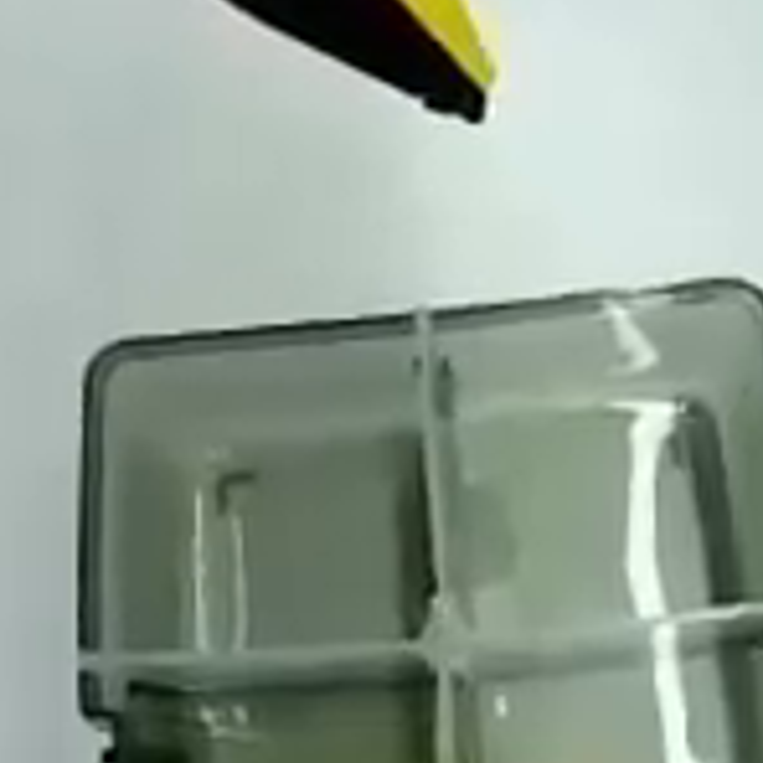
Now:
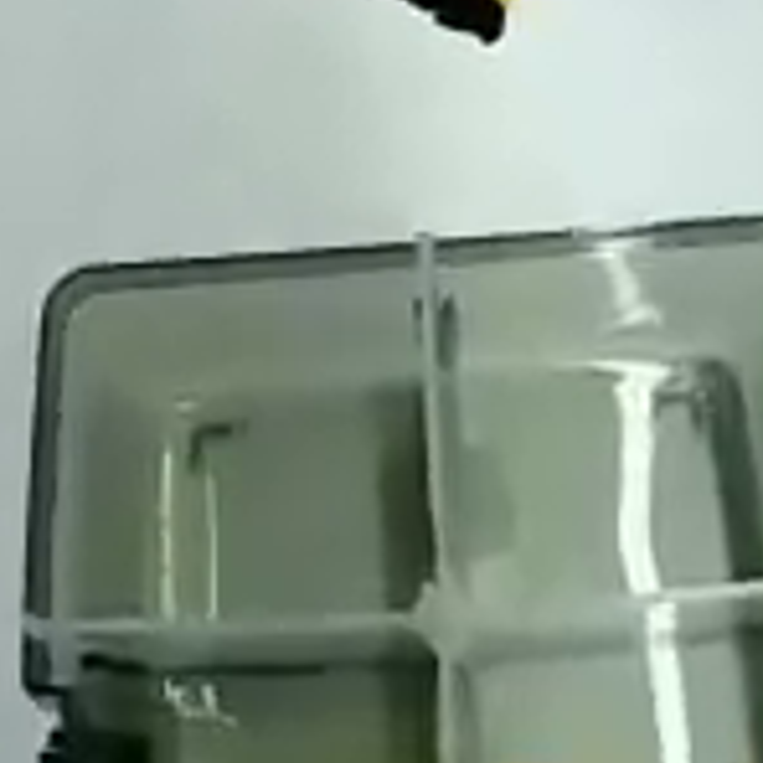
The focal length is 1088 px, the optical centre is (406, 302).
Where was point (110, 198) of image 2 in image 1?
[134, 271]
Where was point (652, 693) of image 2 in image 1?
[658, 704]
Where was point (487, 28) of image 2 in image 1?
[470, 111]
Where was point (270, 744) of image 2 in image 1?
[296, 759]
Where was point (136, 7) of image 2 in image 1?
[153, 84]
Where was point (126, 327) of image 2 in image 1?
[158, 391]
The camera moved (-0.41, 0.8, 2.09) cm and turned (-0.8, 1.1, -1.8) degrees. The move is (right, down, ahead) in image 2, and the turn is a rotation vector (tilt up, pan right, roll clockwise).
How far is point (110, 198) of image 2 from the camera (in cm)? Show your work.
In image 1: (134, 271)
Lens distortion: too large to triangulate
Estimated depth ~ 21.9 cm
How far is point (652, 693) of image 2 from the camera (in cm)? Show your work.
In image 1: (658, 704)
Lens distortion: too large to triangulate
Estimated depth ~ 17.2 cm
